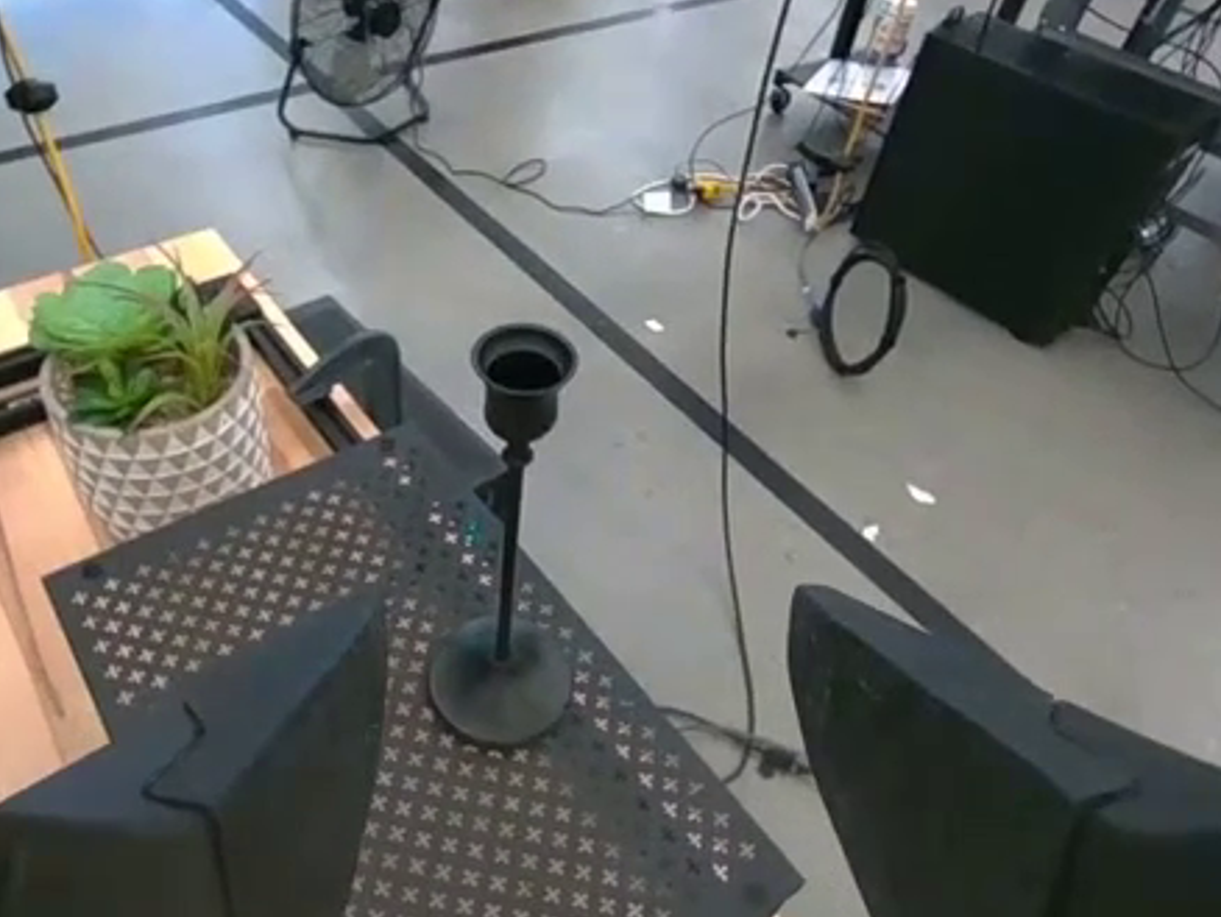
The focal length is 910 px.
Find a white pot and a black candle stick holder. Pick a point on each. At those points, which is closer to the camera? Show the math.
White pot: at (149, 475), depth: about 56.2 cm
Black candle stick holder: at (503, 678), depth: about 41.8 cm
Depths: 41.8 < 56.2
Answer: black candle stick holder
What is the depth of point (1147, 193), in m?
1.986
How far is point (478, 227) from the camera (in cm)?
245.6
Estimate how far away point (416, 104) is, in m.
2.772
